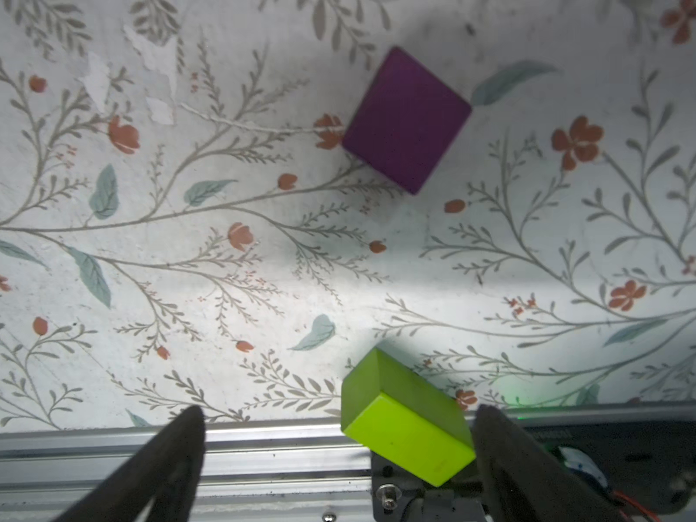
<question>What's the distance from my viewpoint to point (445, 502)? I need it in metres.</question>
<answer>It's roughly 0.183 metres from the lens.</answer>
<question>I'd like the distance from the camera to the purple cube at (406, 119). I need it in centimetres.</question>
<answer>8.6 centimetres, roughly.</answer>
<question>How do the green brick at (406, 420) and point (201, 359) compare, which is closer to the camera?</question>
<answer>The green brick at (406, 420), by the look of it.</answer>
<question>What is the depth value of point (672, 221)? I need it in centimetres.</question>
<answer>12.9 centimetres, roughly.</answer>
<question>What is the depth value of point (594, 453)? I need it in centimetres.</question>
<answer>About 17.3 centimetres from the camera.</answer>
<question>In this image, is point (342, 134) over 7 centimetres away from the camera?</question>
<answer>yes</answer>
